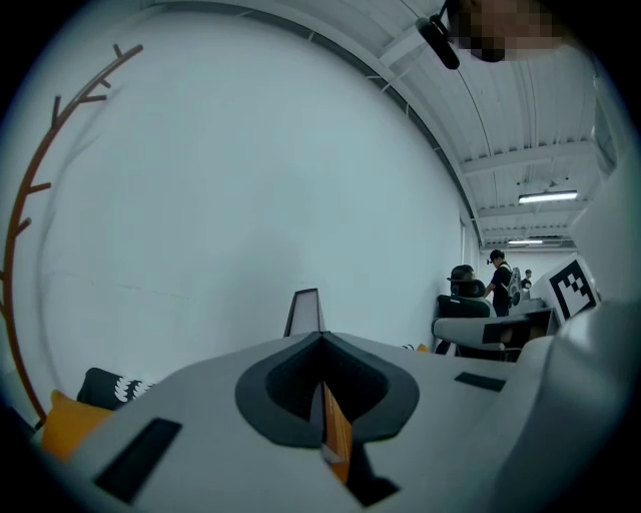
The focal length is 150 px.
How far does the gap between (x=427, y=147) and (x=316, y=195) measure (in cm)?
159.8

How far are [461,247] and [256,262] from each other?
2.573m

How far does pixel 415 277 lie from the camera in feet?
2.932

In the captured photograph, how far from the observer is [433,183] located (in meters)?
1.152

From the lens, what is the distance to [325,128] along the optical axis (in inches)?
20.90

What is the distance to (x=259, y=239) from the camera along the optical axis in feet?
1.363

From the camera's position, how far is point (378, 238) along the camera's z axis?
2.254 feet

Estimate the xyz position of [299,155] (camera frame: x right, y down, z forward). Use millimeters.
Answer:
(-73, -361, 475)

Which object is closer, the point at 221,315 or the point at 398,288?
the point at 221,315

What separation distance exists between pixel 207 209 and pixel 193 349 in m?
0.389

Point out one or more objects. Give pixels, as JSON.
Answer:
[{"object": "book", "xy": [305, 310]}]

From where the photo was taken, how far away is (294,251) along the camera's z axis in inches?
18.60

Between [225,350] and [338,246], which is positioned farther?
[338,246]

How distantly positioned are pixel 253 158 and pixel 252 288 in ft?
1.287

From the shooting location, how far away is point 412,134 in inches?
39.57

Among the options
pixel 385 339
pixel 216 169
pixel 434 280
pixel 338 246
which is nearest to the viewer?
pixel 216 169

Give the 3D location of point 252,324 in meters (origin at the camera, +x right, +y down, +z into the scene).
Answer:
(-0.199, 0.197, 0.402)

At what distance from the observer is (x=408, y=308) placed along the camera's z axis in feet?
2.798
